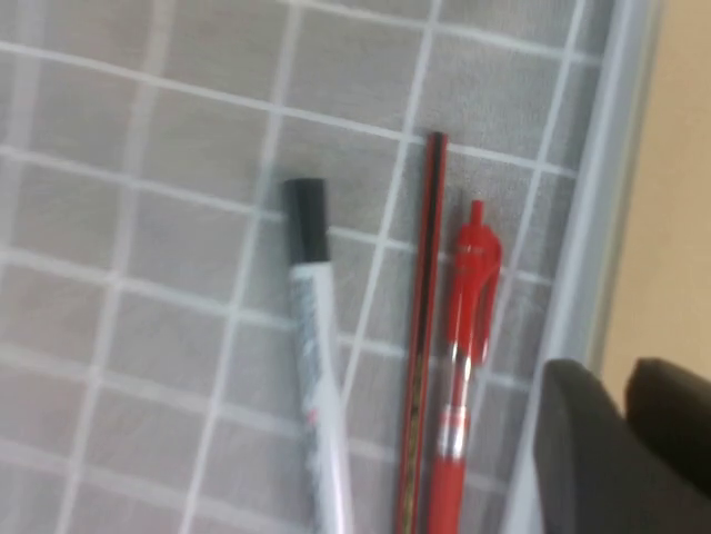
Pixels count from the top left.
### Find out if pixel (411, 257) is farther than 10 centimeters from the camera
Yes.

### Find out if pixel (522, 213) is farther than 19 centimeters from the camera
Yes.

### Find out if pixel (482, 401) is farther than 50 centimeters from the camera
No.

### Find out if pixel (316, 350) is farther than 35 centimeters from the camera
No.

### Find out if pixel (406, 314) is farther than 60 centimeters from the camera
No.

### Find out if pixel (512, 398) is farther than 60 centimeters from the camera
No.

